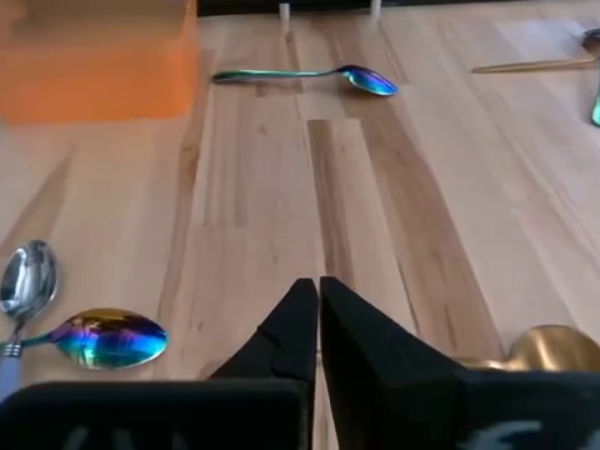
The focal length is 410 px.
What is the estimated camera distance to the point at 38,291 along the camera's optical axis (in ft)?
0.746

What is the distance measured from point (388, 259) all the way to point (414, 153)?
0.106 meters

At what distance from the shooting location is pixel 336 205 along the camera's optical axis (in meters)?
0.283

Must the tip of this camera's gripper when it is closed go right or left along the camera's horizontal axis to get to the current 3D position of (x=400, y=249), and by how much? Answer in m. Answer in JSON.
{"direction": "right", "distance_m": 0.058}

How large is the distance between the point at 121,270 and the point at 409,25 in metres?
0.405

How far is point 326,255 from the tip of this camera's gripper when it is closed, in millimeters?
147

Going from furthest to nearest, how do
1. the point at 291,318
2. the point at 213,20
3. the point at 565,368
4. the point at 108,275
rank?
the point at 213,20 → the point at 108,275 → the point at 565,368 → the point at 291,318

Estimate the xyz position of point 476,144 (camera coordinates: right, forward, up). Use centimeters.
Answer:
(13.8, 32.7, 6.3)

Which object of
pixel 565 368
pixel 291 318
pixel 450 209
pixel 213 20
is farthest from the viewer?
pixel 213 20

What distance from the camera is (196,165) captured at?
0.310 metres

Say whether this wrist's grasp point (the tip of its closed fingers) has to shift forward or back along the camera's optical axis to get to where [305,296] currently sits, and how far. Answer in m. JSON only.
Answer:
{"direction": "back", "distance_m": 0.019}

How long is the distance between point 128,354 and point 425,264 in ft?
0.580

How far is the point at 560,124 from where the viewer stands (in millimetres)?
344

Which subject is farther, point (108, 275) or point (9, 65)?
point (9, 65)

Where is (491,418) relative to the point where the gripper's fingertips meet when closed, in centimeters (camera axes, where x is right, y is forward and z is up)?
(1.3, -7.3, 0.2)

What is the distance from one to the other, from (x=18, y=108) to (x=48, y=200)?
112mm

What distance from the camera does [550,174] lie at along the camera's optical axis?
1.001 ft

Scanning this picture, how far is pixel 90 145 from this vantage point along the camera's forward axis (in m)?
0.325

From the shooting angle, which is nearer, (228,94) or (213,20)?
(228,94)

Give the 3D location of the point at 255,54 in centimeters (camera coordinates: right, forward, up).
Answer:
(-4.7, 42.2, 17.8)

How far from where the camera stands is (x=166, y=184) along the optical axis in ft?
0.972

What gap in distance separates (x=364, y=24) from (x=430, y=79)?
12.8cm

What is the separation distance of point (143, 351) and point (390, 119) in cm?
26.3

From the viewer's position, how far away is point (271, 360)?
0.206 feet

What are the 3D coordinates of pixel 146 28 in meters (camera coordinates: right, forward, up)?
(-0.143, 0.370, 0.184)

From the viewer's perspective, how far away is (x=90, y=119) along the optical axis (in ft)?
1.133

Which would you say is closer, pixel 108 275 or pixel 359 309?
pixel 359 309
